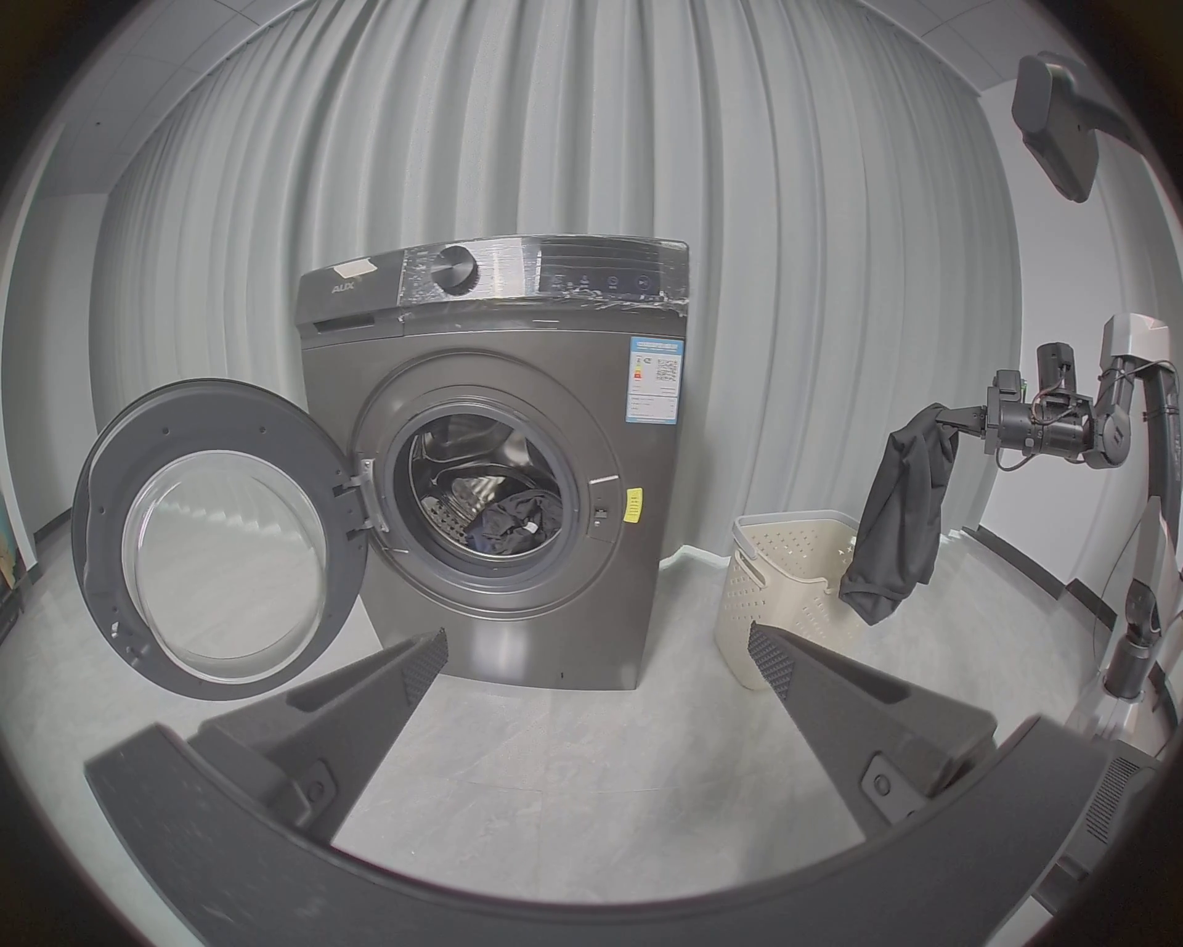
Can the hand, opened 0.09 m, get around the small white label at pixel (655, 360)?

yes

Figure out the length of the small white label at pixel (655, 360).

roughly 0.110 m

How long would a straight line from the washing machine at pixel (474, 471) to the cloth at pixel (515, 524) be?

roughly 0.230 m

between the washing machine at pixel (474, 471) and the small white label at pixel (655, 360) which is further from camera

the washing machine

